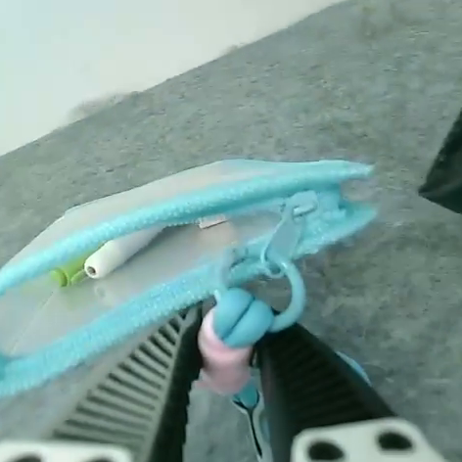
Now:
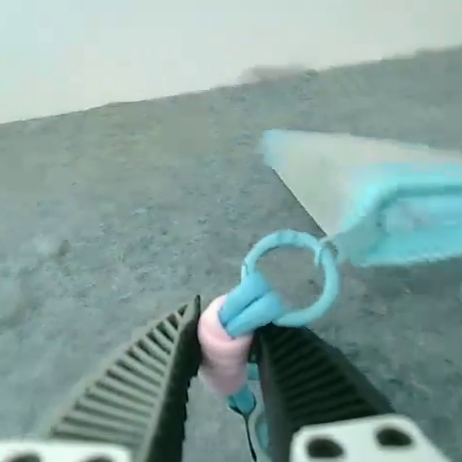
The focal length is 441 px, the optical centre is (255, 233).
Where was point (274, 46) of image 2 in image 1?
[93, 78]
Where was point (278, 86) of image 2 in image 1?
[111, 115]
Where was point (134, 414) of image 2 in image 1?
on the gripper
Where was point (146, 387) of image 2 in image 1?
on the gripper
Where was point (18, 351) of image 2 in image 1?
out of view
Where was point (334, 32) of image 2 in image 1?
[147, 51]
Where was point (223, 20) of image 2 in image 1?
[31, 66]
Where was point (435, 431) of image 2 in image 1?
hidden
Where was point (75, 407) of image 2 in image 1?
on the gripper
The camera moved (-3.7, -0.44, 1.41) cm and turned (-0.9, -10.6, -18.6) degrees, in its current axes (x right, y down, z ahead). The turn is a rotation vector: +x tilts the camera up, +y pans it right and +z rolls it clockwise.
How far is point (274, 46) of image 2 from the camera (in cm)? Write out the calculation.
In image 1: (93, 78)
Lens distortion: small
With the camera's turn undone = (93, 78) rotated by (0.9, 10.6, 18.6) degrees = (235, 47)
Shift in x = 235 - 274 = -39 px
Pixels from centre = 235 - 255 = -20 px
Depth = (focal length * move right - pixels from centre * move ahead) / shift = (441 * (-3.7) - (-20) * 1.41) / (-39) = (-1631.7 - (-28.2)) / (-39) = -1603.5 / (-39) = 41.1 cm
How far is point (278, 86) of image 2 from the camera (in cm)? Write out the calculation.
In image 1: (111, 115)
Lens distortion: small
With the camera's turn undone = (111, 115) rotated by (0.9, 10.6, 18.6) degrees = (239, 86)
Shift in x = 239 - 278 = -39 px
Pixels from centre = 239 - 255 = -16 px
Depth = (focal length * move right - pixels from centre * move ahead) / shift = (441 * (-3.7) - (-16) * 1.41) / (-39) = (-1631.7 - (-22.56)) / (-39) = -1609.14 / (-39) = 41.3 cm
